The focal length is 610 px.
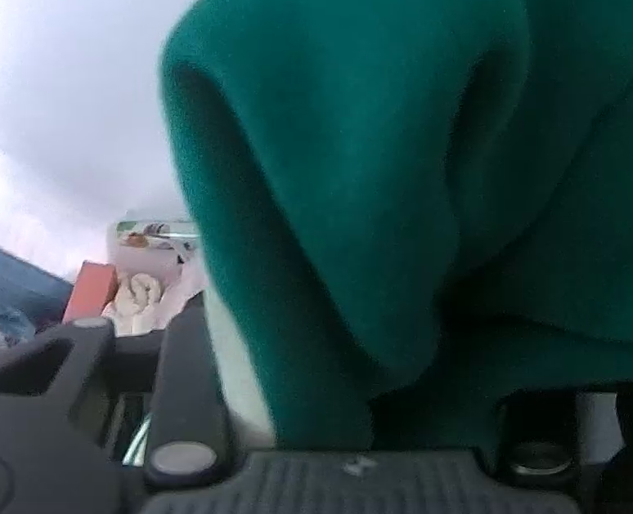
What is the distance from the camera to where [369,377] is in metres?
0.066

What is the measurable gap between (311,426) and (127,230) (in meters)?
1.928

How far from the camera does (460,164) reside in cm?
5.6

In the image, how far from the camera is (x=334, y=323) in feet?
0.207

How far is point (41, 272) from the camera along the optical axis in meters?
2.041

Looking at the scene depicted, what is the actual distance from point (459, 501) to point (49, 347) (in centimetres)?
6.3

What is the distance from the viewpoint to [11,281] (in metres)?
1.883

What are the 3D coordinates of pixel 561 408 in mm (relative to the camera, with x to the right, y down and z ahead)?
(29, 19, 68)

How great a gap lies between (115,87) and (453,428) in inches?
64.02

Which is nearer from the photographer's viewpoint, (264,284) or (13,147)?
(264,284)

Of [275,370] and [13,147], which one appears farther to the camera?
[13,147]

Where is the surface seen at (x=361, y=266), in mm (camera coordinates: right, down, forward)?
(4, 1, 57)

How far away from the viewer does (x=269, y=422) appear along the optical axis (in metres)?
0.066

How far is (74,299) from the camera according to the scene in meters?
1.910

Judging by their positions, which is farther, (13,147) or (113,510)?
(13,147)

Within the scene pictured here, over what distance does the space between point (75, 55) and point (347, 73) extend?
1638mm

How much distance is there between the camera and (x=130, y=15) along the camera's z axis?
1.370 metres

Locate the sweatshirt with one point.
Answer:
[452, 90]
